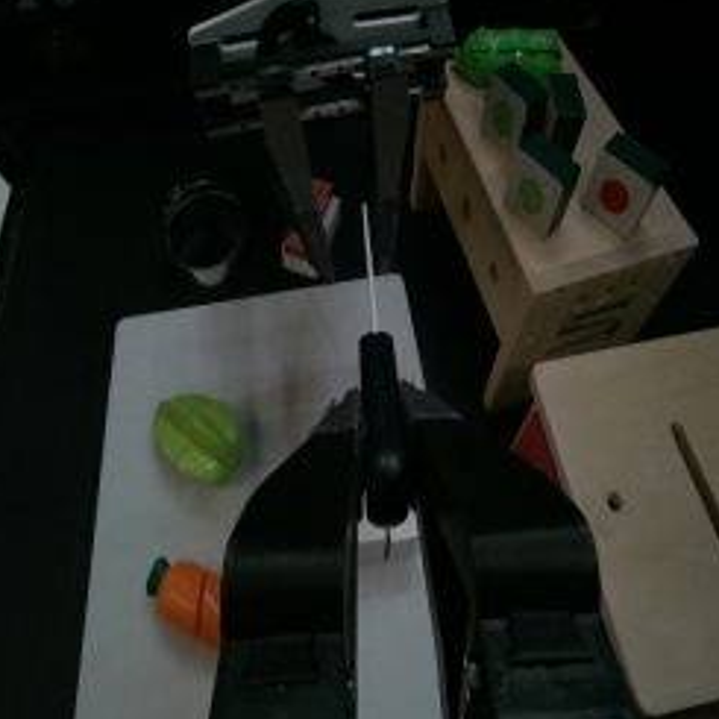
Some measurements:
Ranking the point at column 42, row 212 and the point at column 180, row 432 by distance from the camera, which comes out farther? Tell me briefly.
Looks like the point at column 42, row 212.
How far into the scene is the point at column 274, row 347, counting from the camera? Tell me briefly.
Roughly 15.6 inches from the viewpoint.
ok so the point at column 330, row 397 and the point at column 606, row 403, which one is further away from the camera in this shot
Tell me briefly.
That's the point at column 330, row 397.
Let me know the depth of the point at column 523, row 212. Tell me briefly.
Somewhere near 11.5 inches.
How far away does the point at column 83, row 632 sit from the point where this was shot? Tell me briefly.
I'd say 11.9 inches.
